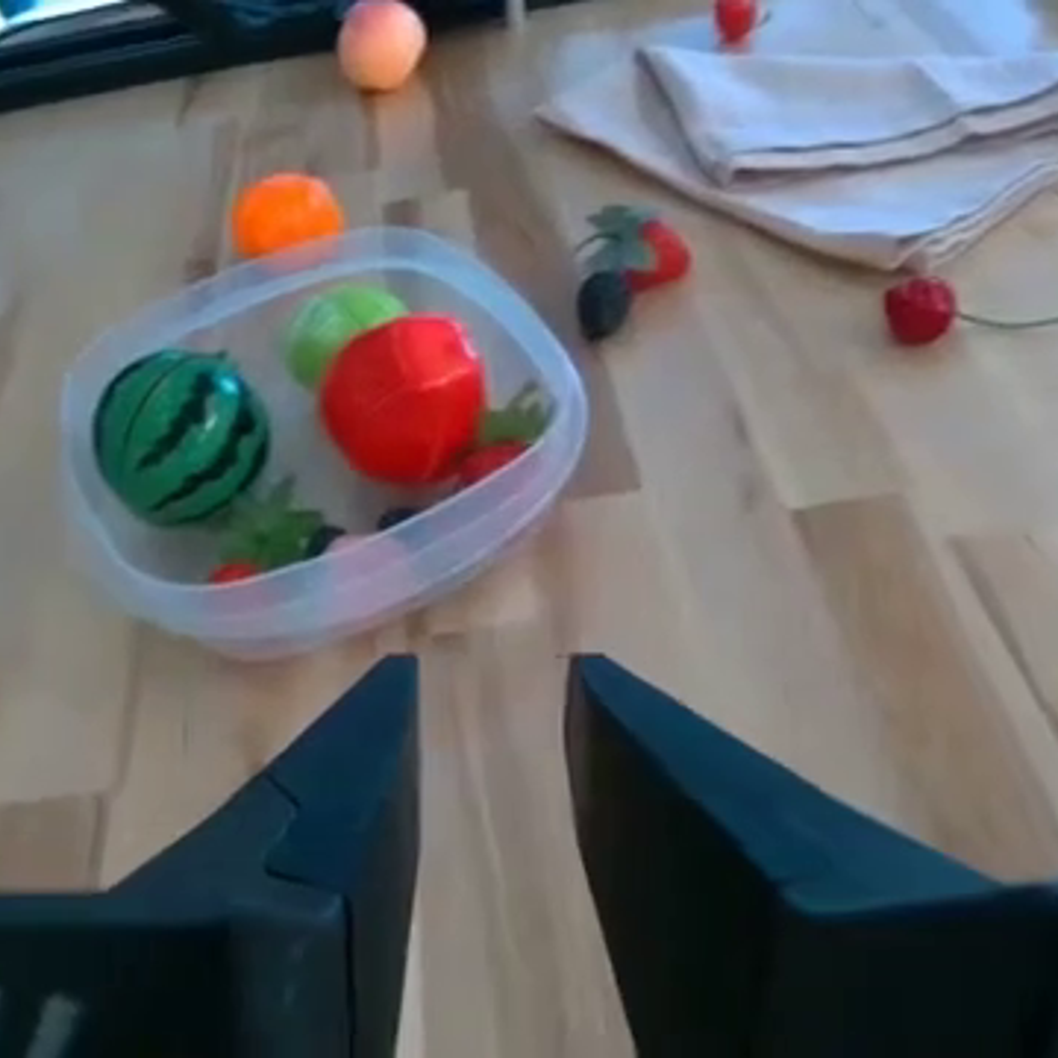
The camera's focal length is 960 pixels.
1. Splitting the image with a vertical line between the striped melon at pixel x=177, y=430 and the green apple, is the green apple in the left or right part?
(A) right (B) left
A
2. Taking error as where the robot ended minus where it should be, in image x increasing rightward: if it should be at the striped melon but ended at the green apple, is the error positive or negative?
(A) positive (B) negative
A
